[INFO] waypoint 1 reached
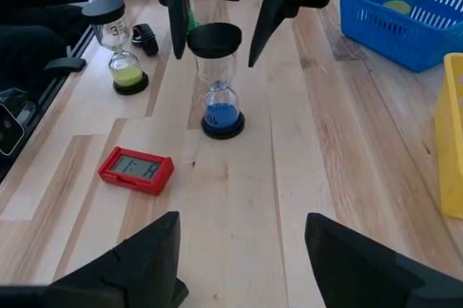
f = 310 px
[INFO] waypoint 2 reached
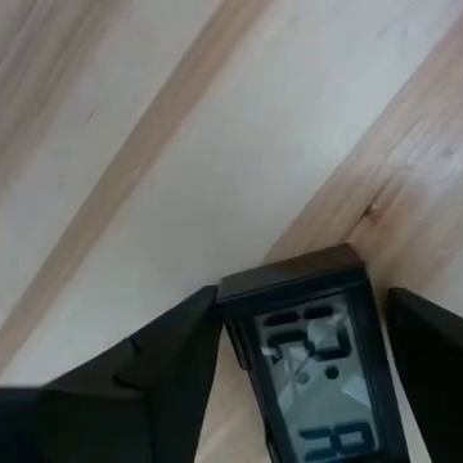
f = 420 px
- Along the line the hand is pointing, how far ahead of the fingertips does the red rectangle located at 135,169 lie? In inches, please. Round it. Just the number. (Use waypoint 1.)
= 7
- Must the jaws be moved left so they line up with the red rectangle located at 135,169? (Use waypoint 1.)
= yes
